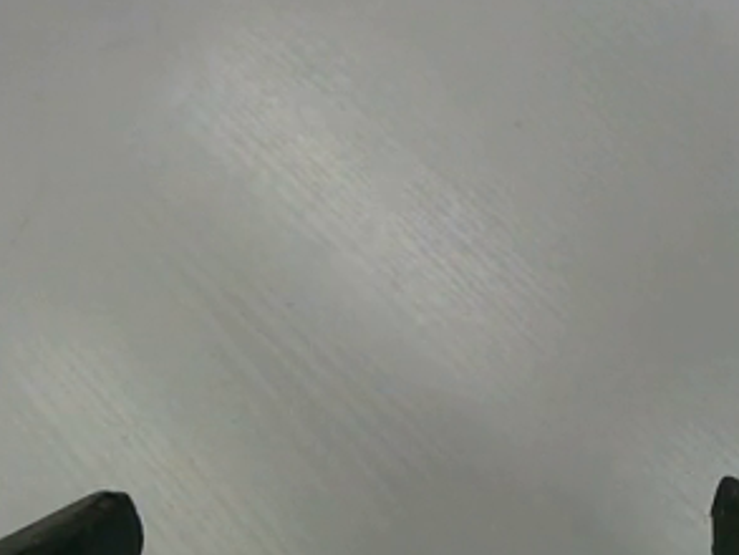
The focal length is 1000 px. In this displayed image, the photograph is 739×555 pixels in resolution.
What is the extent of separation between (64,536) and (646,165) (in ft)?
0.783

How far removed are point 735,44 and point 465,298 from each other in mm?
119

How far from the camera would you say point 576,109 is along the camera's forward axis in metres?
0.324

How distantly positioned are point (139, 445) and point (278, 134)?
4.41 inches

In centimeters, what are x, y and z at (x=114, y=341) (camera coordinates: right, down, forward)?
(-8.4, 2.2, 33.8)

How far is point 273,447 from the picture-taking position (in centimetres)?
31.8

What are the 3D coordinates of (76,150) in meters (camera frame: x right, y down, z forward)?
(-0.100, -0.043, 0.358)

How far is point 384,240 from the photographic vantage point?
32.7 centimetres

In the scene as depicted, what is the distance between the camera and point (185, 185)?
1.135ft

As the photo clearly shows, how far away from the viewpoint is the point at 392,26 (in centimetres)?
34.4

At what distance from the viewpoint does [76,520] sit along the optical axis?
12.9cm

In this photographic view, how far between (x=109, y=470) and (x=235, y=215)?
3.66 inches

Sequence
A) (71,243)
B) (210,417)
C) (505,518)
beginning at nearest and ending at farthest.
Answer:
(505,518) → (210,417) → (71,243)

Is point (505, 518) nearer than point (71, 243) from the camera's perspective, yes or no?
Yes

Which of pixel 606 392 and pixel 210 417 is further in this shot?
pixel 210 417

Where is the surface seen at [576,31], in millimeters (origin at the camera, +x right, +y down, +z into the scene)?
(68, -80, 330)

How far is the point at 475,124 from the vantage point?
330 mm

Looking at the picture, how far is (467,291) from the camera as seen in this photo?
0.317 metres

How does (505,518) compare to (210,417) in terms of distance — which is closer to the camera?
(505,518)

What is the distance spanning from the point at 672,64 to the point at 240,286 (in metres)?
0.157

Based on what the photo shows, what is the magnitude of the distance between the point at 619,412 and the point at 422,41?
0.455ft

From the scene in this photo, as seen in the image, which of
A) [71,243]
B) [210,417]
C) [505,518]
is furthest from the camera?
[71,243]

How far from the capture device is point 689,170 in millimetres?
311
